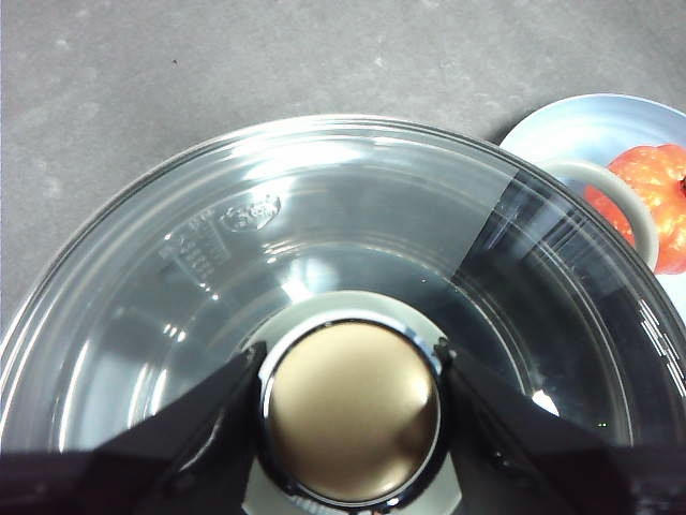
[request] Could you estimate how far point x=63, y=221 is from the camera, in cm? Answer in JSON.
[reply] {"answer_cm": 32.8}
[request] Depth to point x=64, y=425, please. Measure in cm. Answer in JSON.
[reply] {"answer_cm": 17.4}
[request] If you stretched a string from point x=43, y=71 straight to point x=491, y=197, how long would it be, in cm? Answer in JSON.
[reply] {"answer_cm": 35.6}
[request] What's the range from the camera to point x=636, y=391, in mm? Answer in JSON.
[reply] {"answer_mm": 170}
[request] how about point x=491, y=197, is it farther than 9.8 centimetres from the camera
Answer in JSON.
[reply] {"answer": true}
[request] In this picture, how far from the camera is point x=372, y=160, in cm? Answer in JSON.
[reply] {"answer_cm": 19.0}
